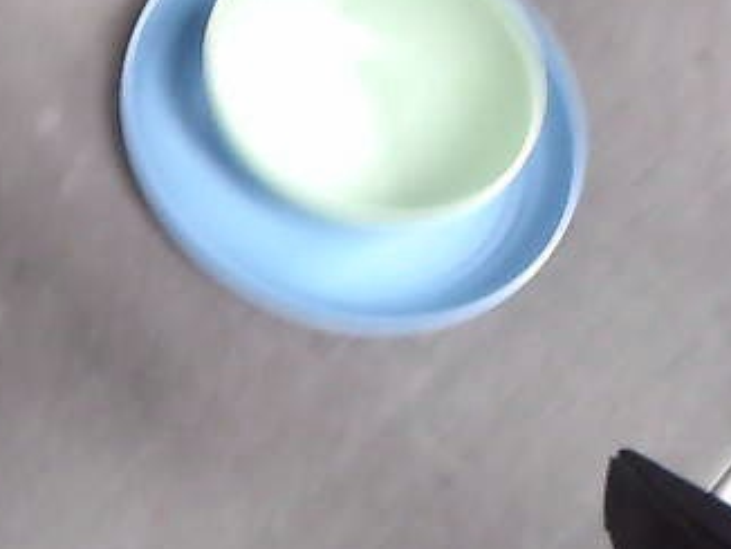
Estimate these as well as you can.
[request] Should a helper move the blue plate at (344,278) left or right, as seen here, to put it in line with the gripper? Return JSON.
[reply] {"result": "left"}
[request] Quick question: does the green bowl at (375,70) need to move left to line up with the motionless gripper? Return JSON.
[reply] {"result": true}
[request] To drag the green bowl at (375,70) across to the blue plate at (344,278), does it go up or down in the image? Return JSON.
[reply] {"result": "down"}
